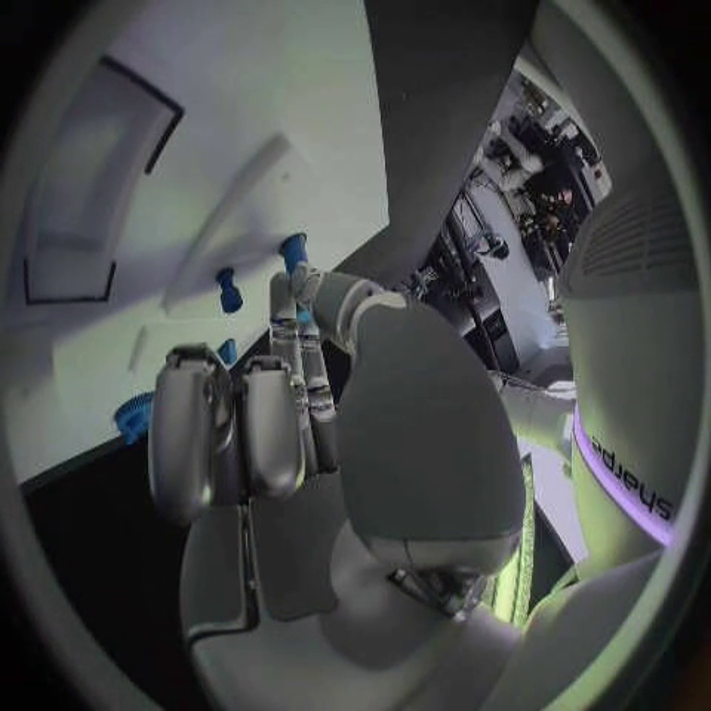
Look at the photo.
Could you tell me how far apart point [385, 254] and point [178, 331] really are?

The direct distance between point [385, 254] and point [178, 331] works out to 29.4 centimetres.

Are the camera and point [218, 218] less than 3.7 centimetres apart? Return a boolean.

False

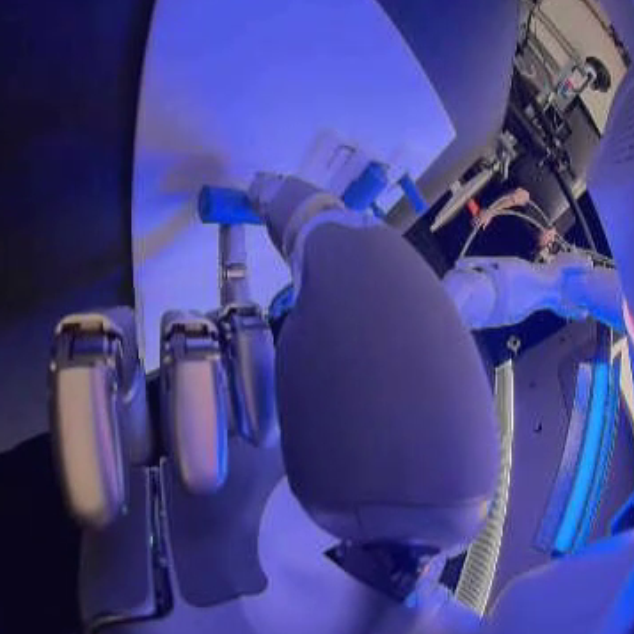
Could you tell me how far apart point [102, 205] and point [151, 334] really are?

The direct distance between point [102, 205] and point [151, 334] works out to 14.8 centimetres.

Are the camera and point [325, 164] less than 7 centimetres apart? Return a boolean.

False

